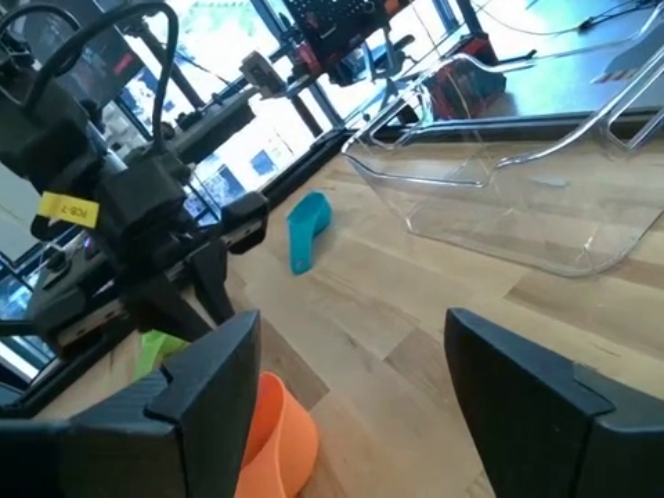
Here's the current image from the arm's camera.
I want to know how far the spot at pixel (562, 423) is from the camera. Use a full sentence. In this image, the depth of the spot at pixel (562, 423) is roughly 0.065 m.
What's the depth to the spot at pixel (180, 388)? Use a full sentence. The camera is separated from the spot at pixel (180, 388) by 0.065 m.
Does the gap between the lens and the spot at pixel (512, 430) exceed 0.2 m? no
